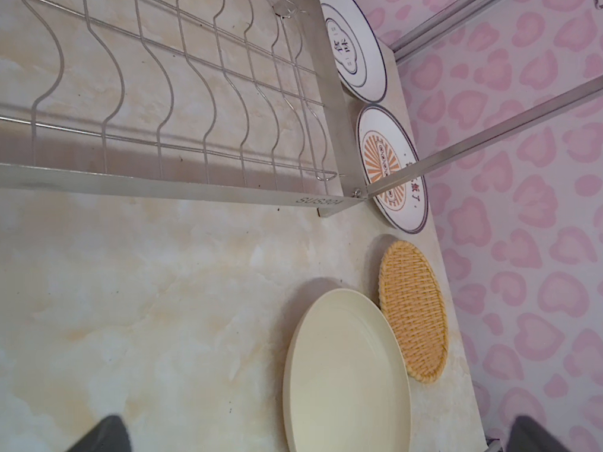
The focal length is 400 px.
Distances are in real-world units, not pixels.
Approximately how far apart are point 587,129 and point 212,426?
0.69m

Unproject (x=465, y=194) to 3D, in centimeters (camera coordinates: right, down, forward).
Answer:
(31.8, -5.8, 76.0)

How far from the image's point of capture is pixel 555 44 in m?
0.67

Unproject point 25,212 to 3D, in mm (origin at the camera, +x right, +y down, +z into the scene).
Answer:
(-169, -8, 250)

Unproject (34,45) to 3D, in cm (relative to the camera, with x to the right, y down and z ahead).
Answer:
(-18.4, -11.7, 27.7)

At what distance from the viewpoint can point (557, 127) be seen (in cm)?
66.3

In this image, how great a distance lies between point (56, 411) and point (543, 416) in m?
0.70

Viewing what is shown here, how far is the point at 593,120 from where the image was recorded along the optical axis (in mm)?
631

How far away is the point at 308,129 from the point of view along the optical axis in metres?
0.50

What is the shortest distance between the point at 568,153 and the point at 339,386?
54.3 centimetres

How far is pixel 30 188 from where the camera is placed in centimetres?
25.1

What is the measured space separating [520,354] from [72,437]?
679mm

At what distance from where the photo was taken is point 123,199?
300 mm

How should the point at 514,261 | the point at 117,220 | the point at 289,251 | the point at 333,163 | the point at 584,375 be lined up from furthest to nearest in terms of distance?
1. the point at 514,261
2. the point at 584,375
3. the point at 333,163
4. the point at 289,251
5. the point at 117,220

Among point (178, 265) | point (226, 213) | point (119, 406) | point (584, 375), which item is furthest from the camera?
point (584, 375)

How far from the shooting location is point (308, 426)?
37.1 cm

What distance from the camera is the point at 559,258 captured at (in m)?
0.65

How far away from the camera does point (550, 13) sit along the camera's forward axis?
26.73 inches

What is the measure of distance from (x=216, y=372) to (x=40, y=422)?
0.12 metres

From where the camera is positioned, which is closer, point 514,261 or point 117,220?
point 117,220

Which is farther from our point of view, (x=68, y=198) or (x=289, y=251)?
(x=289, y=251)

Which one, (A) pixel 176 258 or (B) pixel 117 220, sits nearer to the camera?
(B) pixel 117 220

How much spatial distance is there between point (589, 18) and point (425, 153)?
33.9 centimetres
